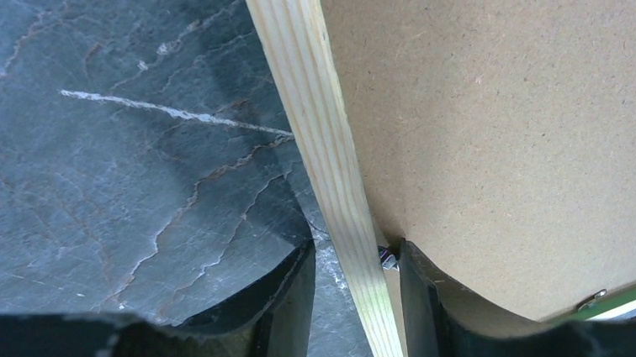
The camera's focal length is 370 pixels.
1. What's the distance from my viewpoint to the hardboard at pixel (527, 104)?
(A) 264 millimeters
(B) 69 millimeters
(C) 135 millimeters
(D) 35 millimeters
C
2. Which way should the end effector shift to line up with the hardboard, left or right?
(A) right
(B) left
A
